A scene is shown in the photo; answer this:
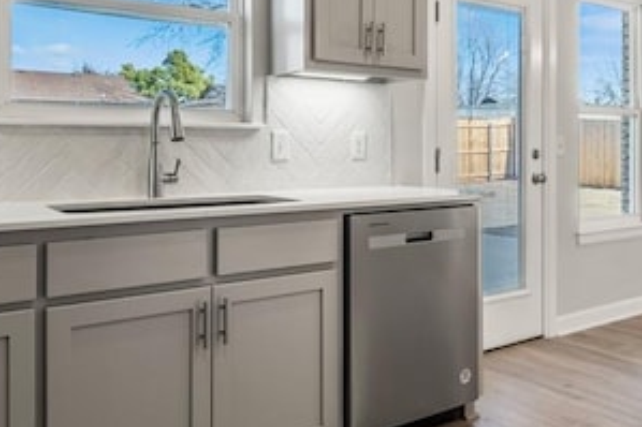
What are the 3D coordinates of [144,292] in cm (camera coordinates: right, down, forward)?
(-51, 23, 224)

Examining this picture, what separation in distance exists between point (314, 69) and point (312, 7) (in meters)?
0.25

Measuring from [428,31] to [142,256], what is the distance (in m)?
1.84

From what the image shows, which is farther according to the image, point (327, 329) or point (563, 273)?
point (563, 273)

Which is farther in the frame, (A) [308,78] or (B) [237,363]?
(A) [308,78]

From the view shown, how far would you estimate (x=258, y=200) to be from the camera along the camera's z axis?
2.79m

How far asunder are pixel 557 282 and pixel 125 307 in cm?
284

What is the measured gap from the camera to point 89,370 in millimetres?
2175

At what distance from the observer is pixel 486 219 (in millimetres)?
3982

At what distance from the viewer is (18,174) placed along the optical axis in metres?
2.59

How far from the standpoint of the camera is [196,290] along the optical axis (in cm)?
232

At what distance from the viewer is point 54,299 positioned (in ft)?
6.92

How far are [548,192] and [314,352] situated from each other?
2.14m

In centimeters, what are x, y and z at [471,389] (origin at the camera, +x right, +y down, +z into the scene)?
(63, 73, 302)

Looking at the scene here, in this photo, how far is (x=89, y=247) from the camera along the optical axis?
214 centimetres

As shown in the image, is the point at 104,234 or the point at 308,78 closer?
the point at 104,234

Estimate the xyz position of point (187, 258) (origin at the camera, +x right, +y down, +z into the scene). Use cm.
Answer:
(-40, 13, 230)

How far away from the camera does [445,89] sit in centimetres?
368

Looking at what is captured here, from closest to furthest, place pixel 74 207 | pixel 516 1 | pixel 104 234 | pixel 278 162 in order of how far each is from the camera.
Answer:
pixel 104 234, pixel 74 207, pixel 278 162, pixel 516 1

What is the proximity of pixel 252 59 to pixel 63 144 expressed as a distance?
0.82 metres

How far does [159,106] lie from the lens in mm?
2709

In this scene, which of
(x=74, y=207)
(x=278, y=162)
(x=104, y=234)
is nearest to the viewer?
(x=104, y=234)

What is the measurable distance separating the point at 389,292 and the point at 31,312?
1228mm
